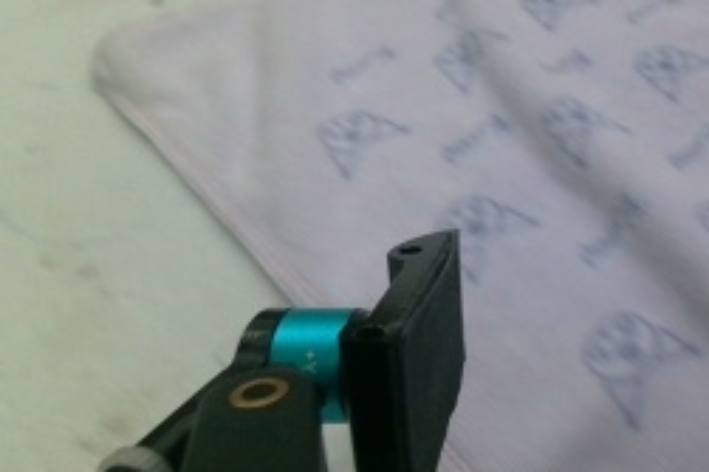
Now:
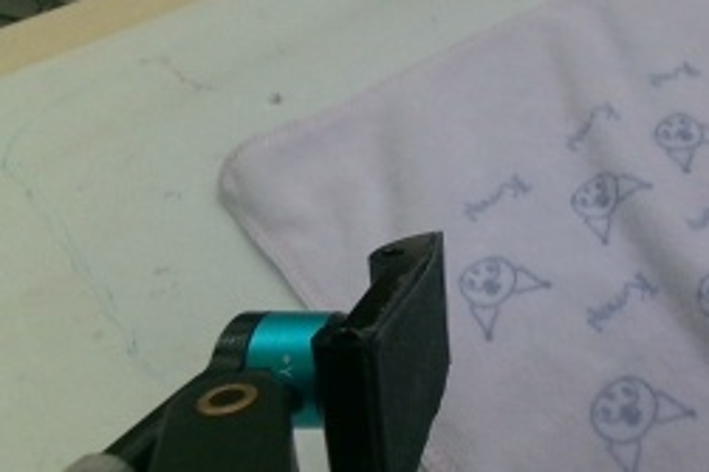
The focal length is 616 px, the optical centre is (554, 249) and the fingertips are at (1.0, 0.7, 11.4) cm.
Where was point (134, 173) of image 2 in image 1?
[8, 70]
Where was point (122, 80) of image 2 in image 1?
out of view
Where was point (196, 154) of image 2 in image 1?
[71, 51]
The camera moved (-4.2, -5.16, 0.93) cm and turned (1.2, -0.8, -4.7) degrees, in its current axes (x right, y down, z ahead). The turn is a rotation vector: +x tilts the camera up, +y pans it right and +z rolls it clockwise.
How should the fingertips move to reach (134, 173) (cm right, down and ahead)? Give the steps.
In image 1: (8, 70)
Lens distortion: small
Without the rotation = (8, 70) rotated by (-1.2, 0.8, 4.7) degrees = (42, 43)
Disparity in y = 43 - 173 = -130 px
Pixels from centre = 43 - 249 = -206 px
Depth = (focal length * move down - pixels from centre * move ahead) / disparity = (616 * (-5.16) - (-206) * 0.93) / (-130) = (-3178.56 - (-191.58)) / (-130) = -2986.98 / (-130) = 23.0 cm
Right of the camera ≈ -15.9 cm
Down from the camera ≈ -2.8 cm
From the fingertips = (right, down, depth) - fingertips = (-15.9, -2.8, 23.0) - (1.0, 0.7, 11.4) = (-16.9, -3.5, 11.6) cm
Is that point where the fingertips would close? no
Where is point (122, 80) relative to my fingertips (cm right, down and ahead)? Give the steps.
In image 1: out of view, so can't triangulate
Estimated depth ≈ 26.1 cm
Right of the camera ≈ -18.5 cm
Down from the camera ≈ -7.2 cm
From the fingertips = (right, down, depth) - fingertips = (-18.5, -7.2, 26.1) - (1.0, 0.7, 11.4) = (-19.5, -7.9, 14.7) cm
Is that point where the fingertips would close? no
